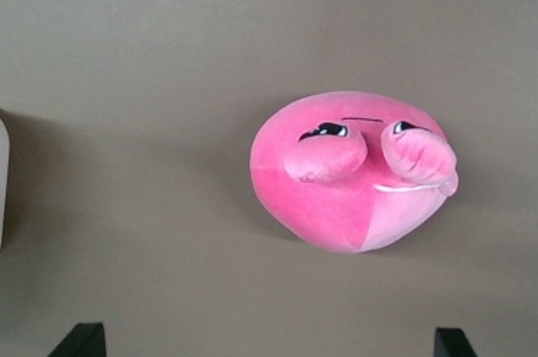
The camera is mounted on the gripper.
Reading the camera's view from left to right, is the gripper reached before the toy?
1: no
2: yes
2
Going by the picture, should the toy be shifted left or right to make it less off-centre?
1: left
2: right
1
